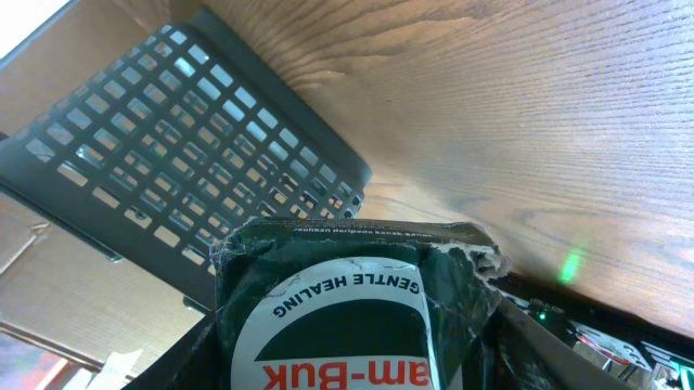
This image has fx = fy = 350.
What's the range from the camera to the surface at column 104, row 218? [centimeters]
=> 35.5 cm.
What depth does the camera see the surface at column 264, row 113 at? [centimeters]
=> 43.8 cm.
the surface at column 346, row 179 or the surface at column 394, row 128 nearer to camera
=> The surface at column 394, row 128.
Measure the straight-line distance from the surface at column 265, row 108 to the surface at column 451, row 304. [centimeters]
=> 40.4 cm.
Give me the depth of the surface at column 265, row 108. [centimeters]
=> 43.9 cm.
